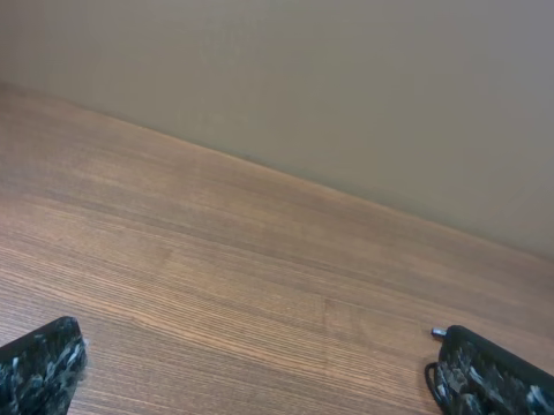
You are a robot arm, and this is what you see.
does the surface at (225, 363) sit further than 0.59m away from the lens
no
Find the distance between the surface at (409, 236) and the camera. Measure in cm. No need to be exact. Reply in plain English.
The surface at (409, 236) has a depth from the camera of 57cm.
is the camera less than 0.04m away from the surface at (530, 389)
no
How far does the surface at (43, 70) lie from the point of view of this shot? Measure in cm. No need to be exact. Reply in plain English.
The depth of the surface at (43, 70) is 58cm.
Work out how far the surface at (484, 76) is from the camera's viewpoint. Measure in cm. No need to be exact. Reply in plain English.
The surface at (484, 76) has a depth from the camera of 55cm.
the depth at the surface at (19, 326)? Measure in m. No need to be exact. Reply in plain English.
From where the picture was taken, the surface at (19, 326) is about 0.25m away.
